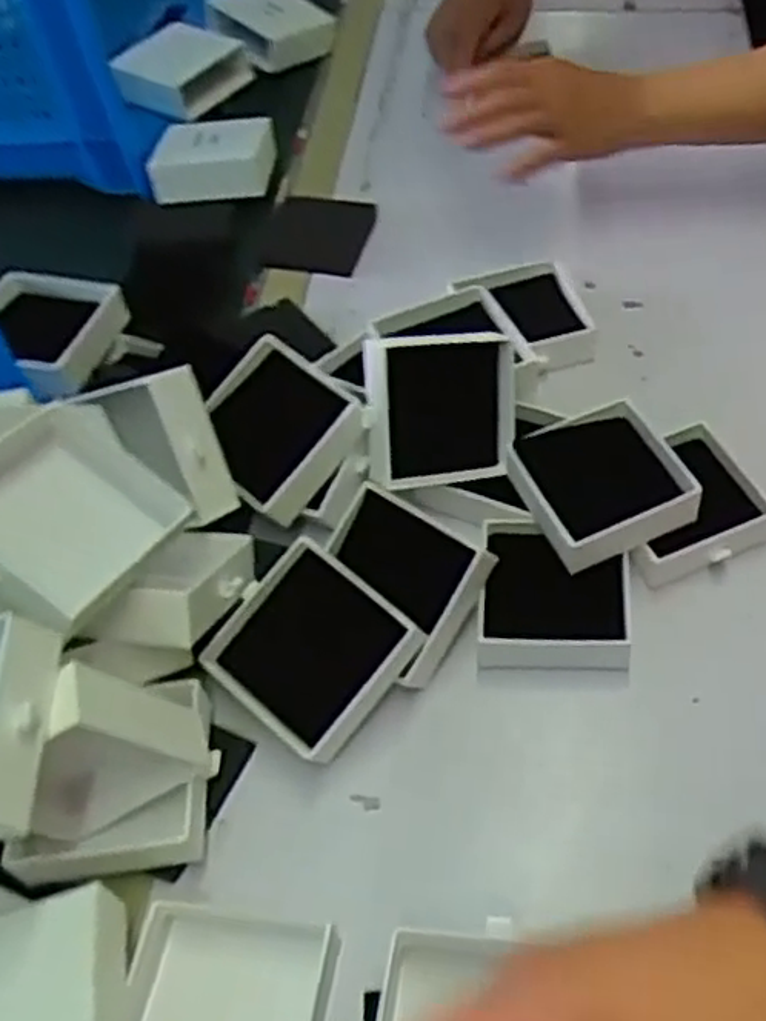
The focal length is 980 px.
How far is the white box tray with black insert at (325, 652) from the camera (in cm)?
53.4
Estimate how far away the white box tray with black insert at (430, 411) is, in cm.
59.7
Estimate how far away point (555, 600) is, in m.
0.563
